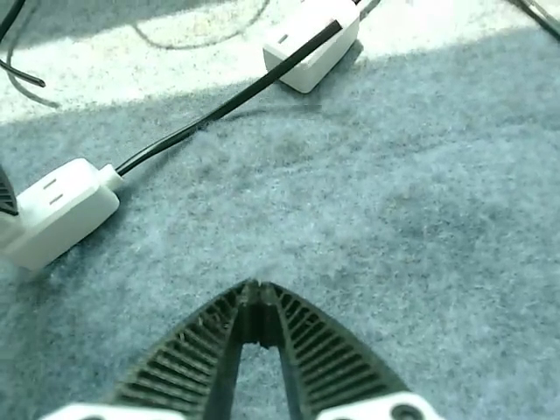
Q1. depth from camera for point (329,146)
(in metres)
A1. Somewhere near 0.190 m.

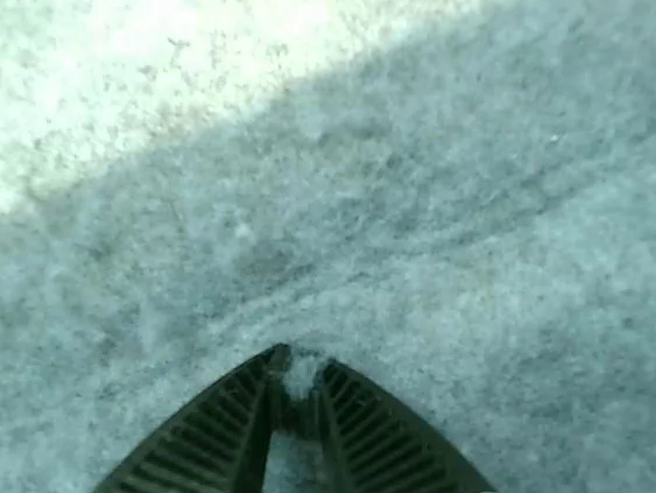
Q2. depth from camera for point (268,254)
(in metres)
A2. Somewhere near 0.116 m.

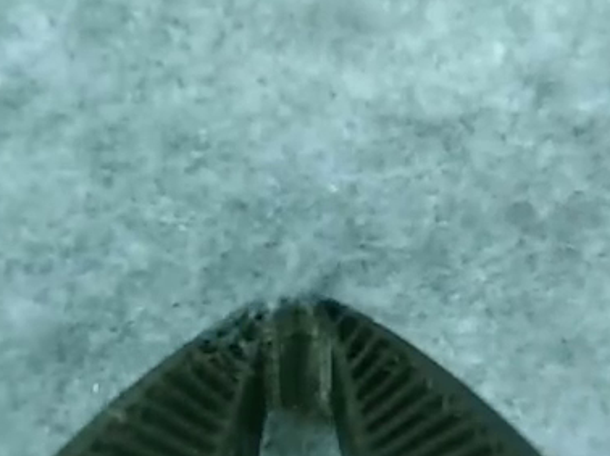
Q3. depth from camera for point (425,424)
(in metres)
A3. Somewhere near 0.091 m.

